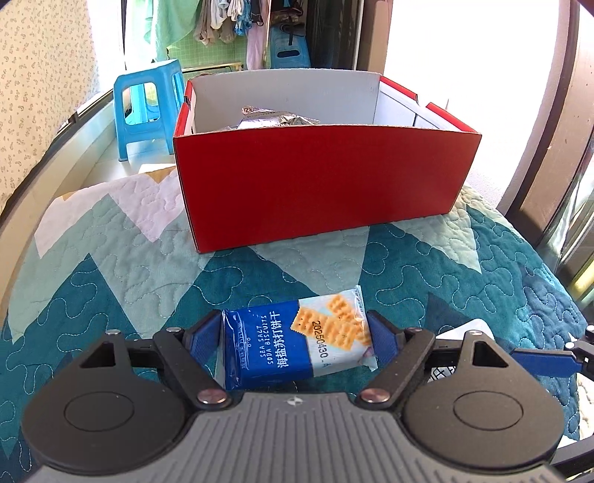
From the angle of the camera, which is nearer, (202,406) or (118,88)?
(202,406)

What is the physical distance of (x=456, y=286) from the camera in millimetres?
216

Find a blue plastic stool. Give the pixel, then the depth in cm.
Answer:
(148,104), 125.5 cm

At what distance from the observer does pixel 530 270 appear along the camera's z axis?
0.762ft

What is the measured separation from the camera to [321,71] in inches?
12.85

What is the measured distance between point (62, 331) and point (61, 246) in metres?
0.12

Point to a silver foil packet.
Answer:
(274, 121)

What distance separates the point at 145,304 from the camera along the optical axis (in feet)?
0.63

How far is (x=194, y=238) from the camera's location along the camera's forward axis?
8.53 inches

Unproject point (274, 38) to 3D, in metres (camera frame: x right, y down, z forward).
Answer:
(-0.130, -1.436, 1.515)

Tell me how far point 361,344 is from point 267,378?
4.7cm

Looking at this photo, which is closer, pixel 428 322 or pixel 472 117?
pixel 428 322

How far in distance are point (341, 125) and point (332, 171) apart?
0.126 feet

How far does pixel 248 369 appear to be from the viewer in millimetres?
117

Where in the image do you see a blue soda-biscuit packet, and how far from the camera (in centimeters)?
(293, 346), 12.4 centimeters

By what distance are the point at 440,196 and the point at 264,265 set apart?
19.5cm

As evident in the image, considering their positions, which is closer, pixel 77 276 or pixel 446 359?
pixel 446 359

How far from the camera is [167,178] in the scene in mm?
316

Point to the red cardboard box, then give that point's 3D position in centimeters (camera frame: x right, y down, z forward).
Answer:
[319, 178], at (1.9, -5.1, 20.5)

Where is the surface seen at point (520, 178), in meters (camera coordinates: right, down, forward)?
(0.605, -0.183, 0.540)

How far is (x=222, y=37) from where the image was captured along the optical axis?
1332mm
